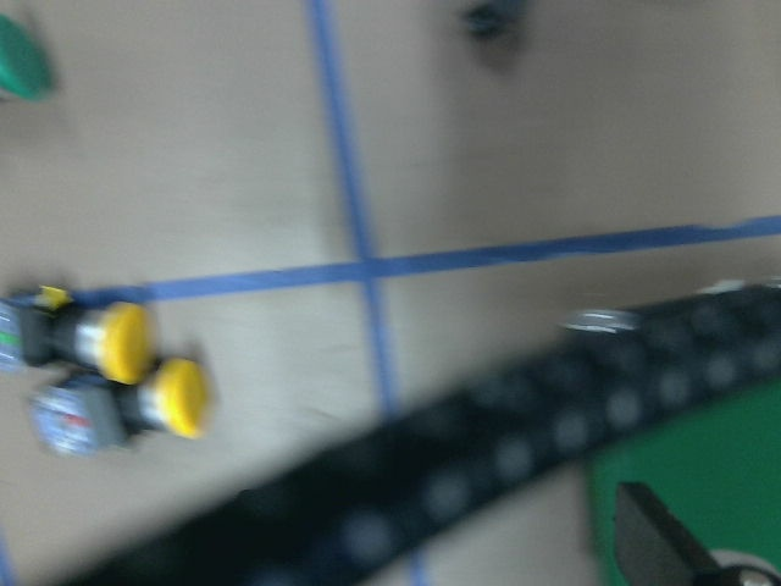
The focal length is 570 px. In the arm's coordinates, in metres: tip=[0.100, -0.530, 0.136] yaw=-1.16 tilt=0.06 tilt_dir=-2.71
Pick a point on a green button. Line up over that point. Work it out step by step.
Green button: pixel (26, 76)
Going straight down, the gripper lands at: (437, 494)
Offset right in the image ≈ -0.175 m
Offset up in the image ≈ 0.141 m
Image right, in the arm's axes = (cos(yaw), sin(yaw)) = (cos(-1.16), sin(-1.16)) = (0.399, -0.917)
Image up, in the arm's axes = (-sin(yaw), cos(yaw)) = (0.917, 0.399)
Move = offset right × image right + offset up × image up = -0.175 × (0.399, -0.917) + 0.141 × (0.917, 0.399) = (0.059, 0.217) m
New position = tip + move = (0.100, -0.530) + (0.059, 0.217) = (0.159, -0.313) m
Length of the move = √(0.059² + 0.217²) = 0.225 m
Already lined up (within 0.02 m)? 0.225 ≥ 0.02, so no
